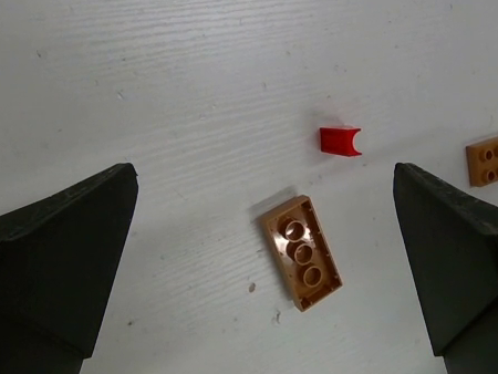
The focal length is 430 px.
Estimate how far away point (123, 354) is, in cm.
23.1
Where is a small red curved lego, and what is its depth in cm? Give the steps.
Pixel: (335, 138)
Endpoints: (340, 127), (340, 155)
Span in pixels = 155 - 127 = 28 px
True span ≈ 1.7 cm
Depth = focal length × true span / span in pixels = 430 × 1.7 / 28 = 26.1 cm
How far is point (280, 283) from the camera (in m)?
0.269
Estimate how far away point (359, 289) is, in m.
0.293
